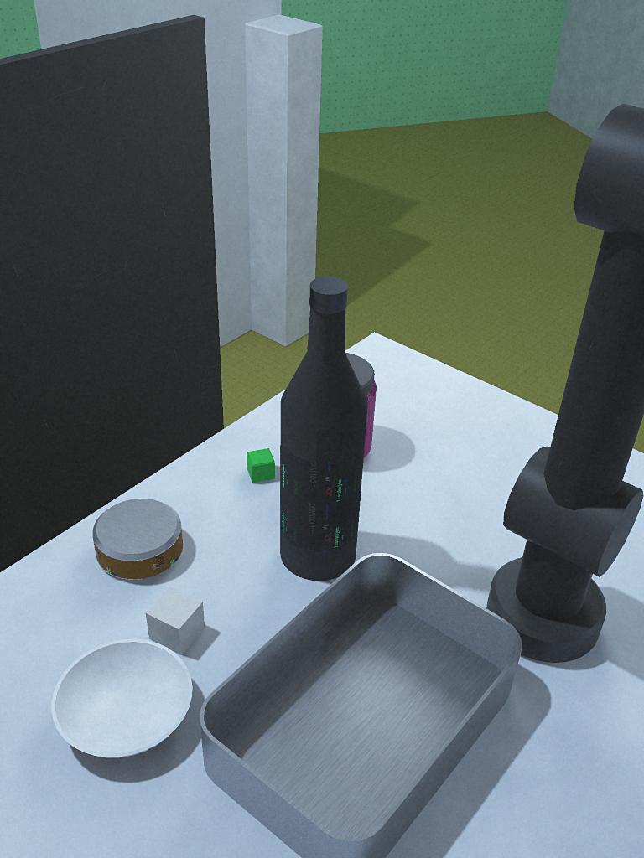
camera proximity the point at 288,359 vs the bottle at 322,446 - The bottle at 322,446
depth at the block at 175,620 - 763 mm
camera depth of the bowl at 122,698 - 737 mm
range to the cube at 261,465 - 948 mm
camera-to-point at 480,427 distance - 1052 mm
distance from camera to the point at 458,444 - 1025 mm
